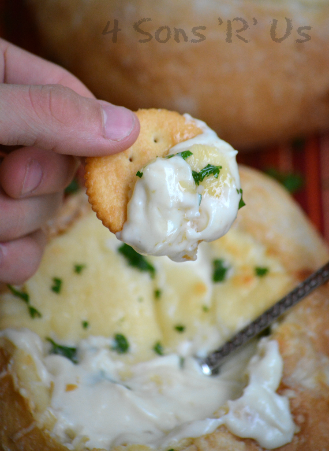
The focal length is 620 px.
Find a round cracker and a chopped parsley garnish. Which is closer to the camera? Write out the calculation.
Round cracker: at (130, 161), depth ≈ 20.7 cm
Chopped parsley garnish: at (136, 260), depth ≈ 26.5 cm
Compare the depths: 20.7 < 26.5
Answer: round cracker
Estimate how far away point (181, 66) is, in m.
0.316
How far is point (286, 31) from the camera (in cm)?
30.5
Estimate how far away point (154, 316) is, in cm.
26.2
